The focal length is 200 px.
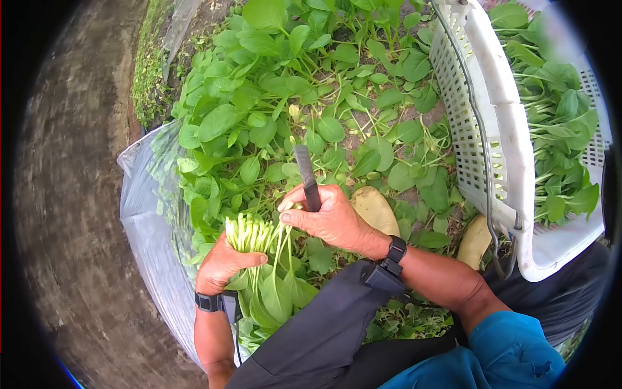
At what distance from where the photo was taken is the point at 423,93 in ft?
1.126

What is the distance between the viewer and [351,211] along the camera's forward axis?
0.279 meters

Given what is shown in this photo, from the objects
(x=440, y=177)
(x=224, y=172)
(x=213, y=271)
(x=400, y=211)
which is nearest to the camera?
(x=213, y=271)

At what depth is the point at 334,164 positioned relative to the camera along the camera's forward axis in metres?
0.479

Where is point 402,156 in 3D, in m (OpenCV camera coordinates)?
(0.199, -0.085, 0.414)

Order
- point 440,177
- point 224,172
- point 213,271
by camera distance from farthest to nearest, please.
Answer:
1. point 224,172
2. point 440,177
3. point 213,271

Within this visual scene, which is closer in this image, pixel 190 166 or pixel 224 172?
pixel 190 166

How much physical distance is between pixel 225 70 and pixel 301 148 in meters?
0.301

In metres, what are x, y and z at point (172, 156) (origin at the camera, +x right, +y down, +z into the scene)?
(-0.809, -0.217, 0.904)

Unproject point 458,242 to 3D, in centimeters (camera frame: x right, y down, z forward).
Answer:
(36.6, 12.4, 39.9)

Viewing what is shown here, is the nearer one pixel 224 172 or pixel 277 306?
pixel 277 306

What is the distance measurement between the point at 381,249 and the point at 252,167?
0.354 m

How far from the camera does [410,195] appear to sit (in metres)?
0.432

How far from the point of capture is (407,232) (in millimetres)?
442

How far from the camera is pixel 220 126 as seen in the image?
1.172 feet

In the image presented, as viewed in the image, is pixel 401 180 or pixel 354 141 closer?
pixel 401 180

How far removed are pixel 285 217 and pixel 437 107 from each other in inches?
15.79

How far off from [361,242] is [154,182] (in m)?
1.134

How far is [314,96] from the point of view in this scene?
43.5 centimetres

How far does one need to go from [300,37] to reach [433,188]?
40.0cm

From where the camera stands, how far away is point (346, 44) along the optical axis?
38.7cm

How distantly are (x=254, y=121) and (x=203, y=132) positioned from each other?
12.0 centimetres

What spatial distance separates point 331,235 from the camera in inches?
10.74
